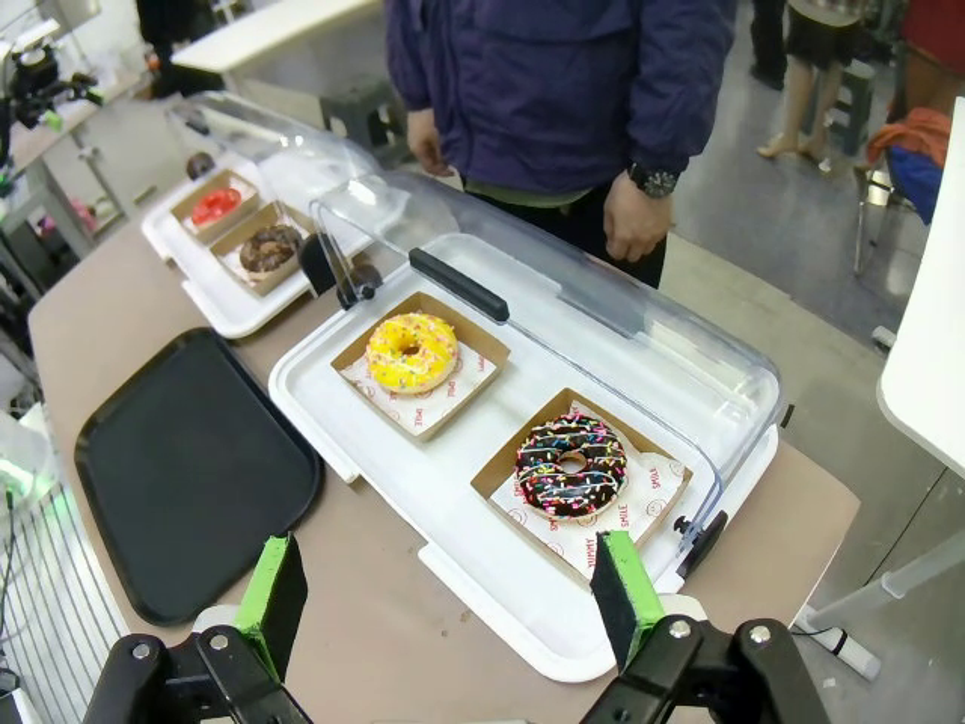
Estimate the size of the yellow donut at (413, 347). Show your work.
Real size ≈ 9.5 cm
Opposite edges: (367, 354), (457, 354)
Apparent size = 457 − 367 = 90 px
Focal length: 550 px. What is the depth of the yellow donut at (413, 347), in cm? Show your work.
Depth = focal length × real size / apparent size = 550 × 9.5 / 90 = 58.1 cm
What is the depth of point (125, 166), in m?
2.54
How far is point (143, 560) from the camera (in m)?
0.49
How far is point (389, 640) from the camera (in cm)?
41.9
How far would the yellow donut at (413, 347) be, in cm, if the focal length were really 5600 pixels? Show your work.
Depth = focal length × real size / apparent size = 5600 × 9.5 / 90 = 591.1 cm
